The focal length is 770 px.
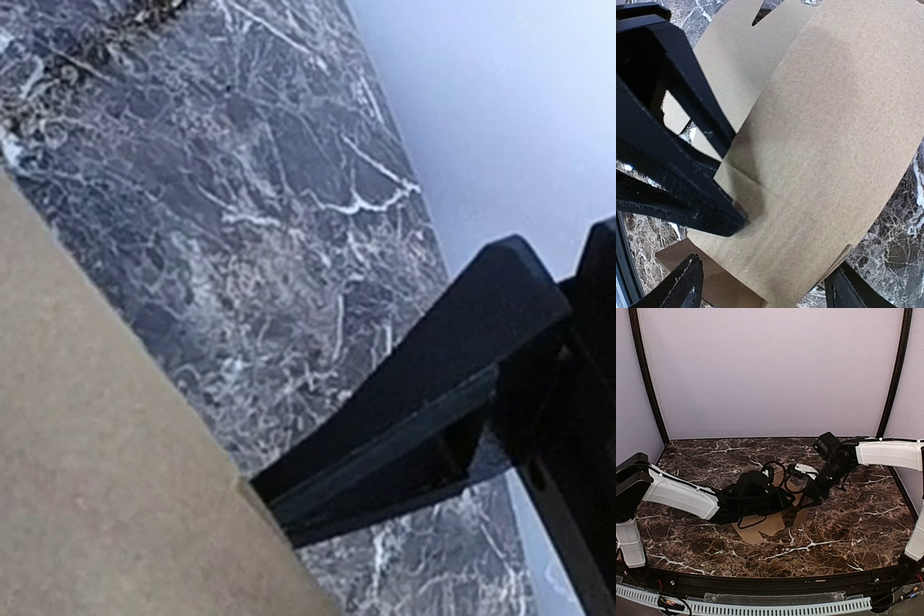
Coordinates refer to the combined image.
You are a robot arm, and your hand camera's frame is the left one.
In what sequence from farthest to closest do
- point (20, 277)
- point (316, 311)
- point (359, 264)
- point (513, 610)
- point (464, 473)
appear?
1. point (513, 610)
2. point (359, 264)
3. point (316, 311)
4. point (464, 473)
5. point (20, 277)

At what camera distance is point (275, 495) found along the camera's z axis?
0.128m

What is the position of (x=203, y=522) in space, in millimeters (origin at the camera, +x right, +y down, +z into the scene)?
(-14, 30, 103)

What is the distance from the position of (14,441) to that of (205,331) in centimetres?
21.6

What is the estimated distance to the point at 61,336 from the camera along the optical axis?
88 mm

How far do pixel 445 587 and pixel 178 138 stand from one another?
0.277m

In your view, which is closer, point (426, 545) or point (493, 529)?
point (426, 545)

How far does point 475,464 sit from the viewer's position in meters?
0.155

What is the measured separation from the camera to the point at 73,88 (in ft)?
0.889

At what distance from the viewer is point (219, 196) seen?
332 millimetres

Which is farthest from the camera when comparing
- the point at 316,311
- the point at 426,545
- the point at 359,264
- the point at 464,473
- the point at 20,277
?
the point at 359,264

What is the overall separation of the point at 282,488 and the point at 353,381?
258 mm

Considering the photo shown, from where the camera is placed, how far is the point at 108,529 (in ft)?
0.281

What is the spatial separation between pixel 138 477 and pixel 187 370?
18.4 cm

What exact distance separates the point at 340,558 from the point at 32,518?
0.267 m

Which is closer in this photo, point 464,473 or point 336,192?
point 464,473

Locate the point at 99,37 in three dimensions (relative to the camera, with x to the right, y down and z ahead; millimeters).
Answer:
(-82, -112, 296)

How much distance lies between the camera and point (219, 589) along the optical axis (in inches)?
4.00

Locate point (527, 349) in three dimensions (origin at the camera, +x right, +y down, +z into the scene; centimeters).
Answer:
(3.6, 0.6, 12.3)

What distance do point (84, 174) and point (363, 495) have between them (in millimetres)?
167

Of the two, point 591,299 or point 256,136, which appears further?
point 256,136

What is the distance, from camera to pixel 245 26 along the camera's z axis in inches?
16.53

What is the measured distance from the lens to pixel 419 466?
0.154 metres
